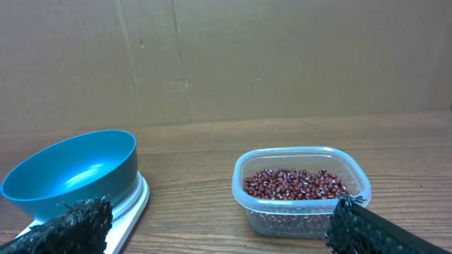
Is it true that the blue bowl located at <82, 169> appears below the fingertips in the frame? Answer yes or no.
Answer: No.
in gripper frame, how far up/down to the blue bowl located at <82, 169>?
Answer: The up/down offset of the blue bowl located at <82, 169> from the tool axis, in the gripper's frame, is 15.8 centimetres down.
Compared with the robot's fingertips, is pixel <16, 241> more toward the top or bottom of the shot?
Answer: Pixel <16, 241> is nearer the bottom of the shot than the robot's fingertips.
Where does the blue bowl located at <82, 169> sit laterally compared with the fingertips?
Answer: That's 24.4 centimetres left.
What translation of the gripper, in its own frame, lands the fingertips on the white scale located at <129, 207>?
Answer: The gripper should go 13.8 centimetres left, 17.4 centimetres down and 17.9 centimetres forward.
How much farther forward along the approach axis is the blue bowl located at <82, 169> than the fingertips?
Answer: 24.9 centimetres ahead.
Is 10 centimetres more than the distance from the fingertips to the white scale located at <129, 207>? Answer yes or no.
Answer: No
